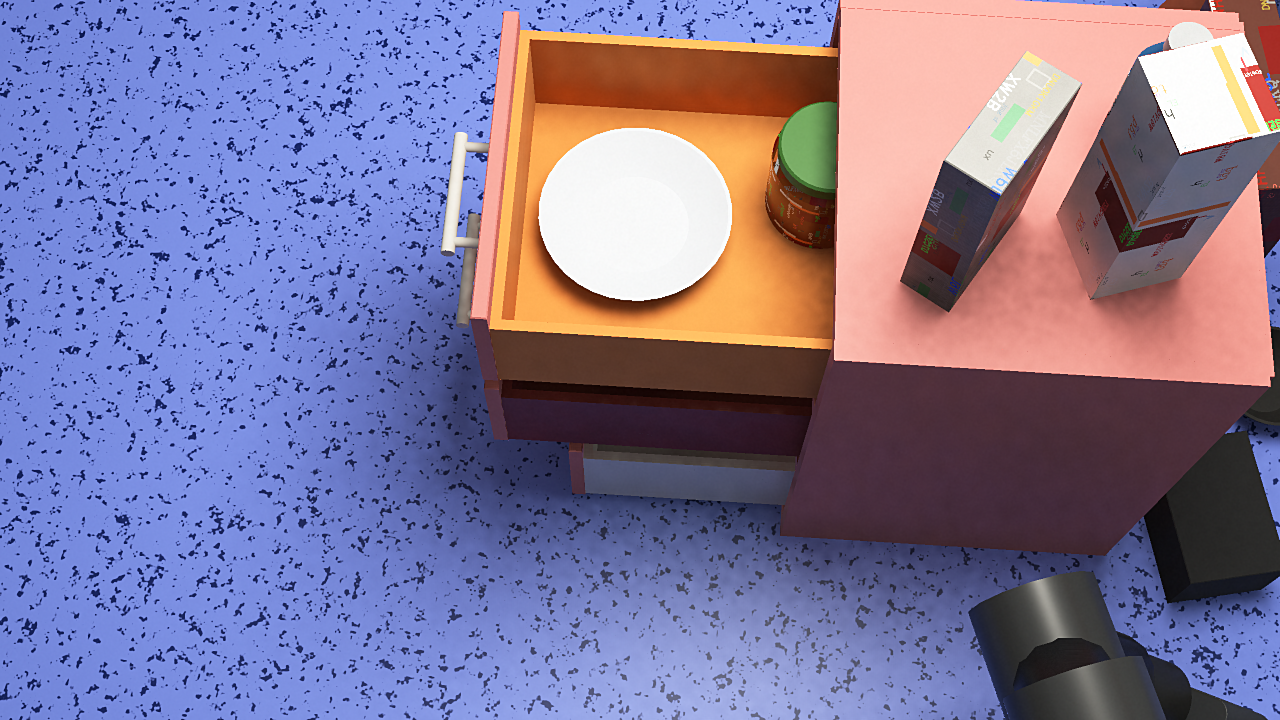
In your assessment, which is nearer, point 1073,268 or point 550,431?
point 1073,268

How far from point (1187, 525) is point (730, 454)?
41.6cm

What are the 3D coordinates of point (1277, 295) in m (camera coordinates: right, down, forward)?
(0.632, -0.064, 1.670)

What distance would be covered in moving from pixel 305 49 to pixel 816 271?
69.6 centimetres

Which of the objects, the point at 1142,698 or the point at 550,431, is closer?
the point at 1142,698

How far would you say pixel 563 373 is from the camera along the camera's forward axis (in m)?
1.293

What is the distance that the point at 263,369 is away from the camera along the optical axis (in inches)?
64.15

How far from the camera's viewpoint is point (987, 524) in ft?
4.920

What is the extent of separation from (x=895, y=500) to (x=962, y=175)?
48.3 centimetres

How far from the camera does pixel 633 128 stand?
136.6cm

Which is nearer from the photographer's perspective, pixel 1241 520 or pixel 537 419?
pixel 537 419

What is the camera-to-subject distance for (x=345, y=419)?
1.611m

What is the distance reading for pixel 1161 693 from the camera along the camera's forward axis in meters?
1.272

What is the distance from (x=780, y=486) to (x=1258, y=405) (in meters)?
0.486

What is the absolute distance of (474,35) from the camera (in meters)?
1.775

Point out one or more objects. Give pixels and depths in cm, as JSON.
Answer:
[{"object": "box", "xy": [1215, 527], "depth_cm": 150.5}]

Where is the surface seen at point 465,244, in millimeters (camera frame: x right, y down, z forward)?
(-133, -88, 1284)

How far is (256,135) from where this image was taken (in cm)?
172.7
